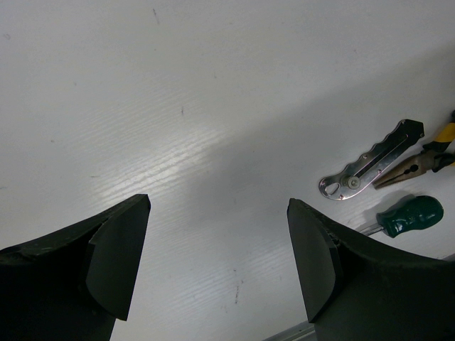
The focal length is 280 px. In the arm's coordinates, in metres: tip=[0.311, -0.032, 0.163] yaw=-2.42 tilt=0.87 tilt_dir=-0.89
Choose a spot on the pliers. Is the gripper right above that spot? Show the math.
Pliers: pixel (431, 158)
Spot straight below the gripper: (216, 187)
Offset right in the image ≈ 0.235 m
Offset up in the image ≈ 0.033 m
Image right, in the arm's axes = (cos(yaw), sin(yaw)) = (cos(-2.42), sin(-2.42)) = (-0.751, -0.661)
Image up, in the arm's axes = (-sin(yaw), cos(yaw)) = (0.661, -0.751)
Move = offset right * image right + offset up * image up = 0.235 * (-0.751, -0.661) + 0.033 * (0.661, -0.751) = (-0.155, -0.180) m
Target = tip + move = (0.311, -0.032) + (-0.155, -0.180) = (0.156, -0.212) m
Distance to move = sqrt((-0.155)^2 + (-0.180)^2) = 0.238 m
Lined up (within 0.02 m)? 0.238 >= 0.02, so no
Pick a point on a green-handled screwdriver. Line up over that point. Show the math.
Green-handled screwdriver: pixel (419, 212)
Spot straight below the gripper: (216, 187)
Offset right in the image ≈ 0.211 m
Offset up in the image ≈ -0.024 m
Image right, in the arm's axes = (cos(yaw), sin(yaw)) = (cos(-2.42), sin(-2.42)) = (-0.751, -0.661)
Image up, in the arm's axes = (-sin(yaw), cos(yaw)) = (0.661, -0.751)
Move = offset right * image right + offset up * image up = 0.211 * (-0.751, -0.661) + (-0.024) * (0.661, -0.751) = (-0.174, -0.121) m
Target = tip + move = (0.311, -0.032) + (-0.174, -0.121) = (0.137, -0.153) m
Distance to move = sqrt((-0.174)^2 + (-0.121)^2) = 0.212 m
Lined up already (within 0.02 m)? 0.212 >= 0.02, so no
